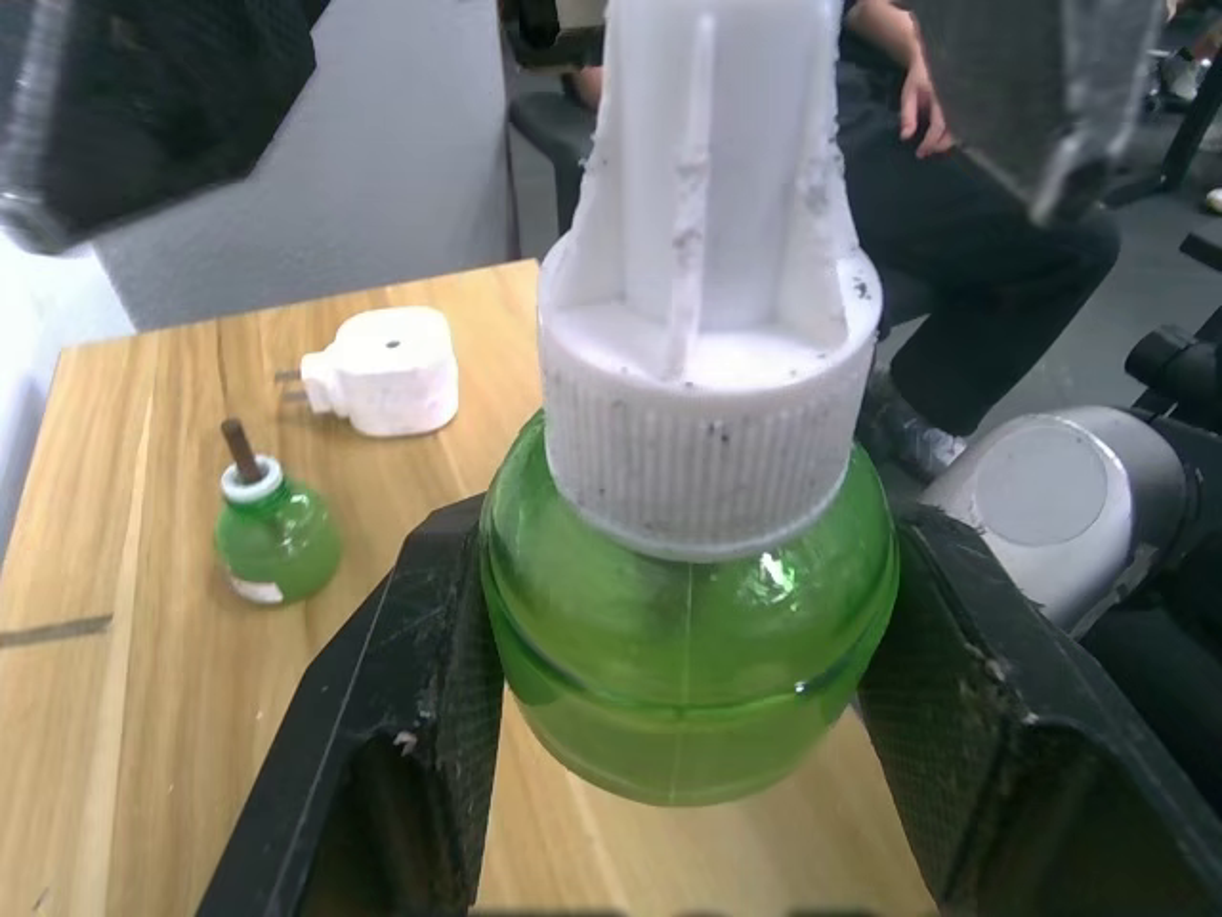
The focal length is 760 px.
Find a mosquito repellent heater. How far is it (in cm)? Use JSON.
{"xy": [382, 375], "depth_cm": 35.8}
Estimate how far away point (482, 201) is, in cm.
84.3
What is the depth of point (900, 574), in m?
0.072
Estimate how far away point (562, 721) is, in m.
0.070
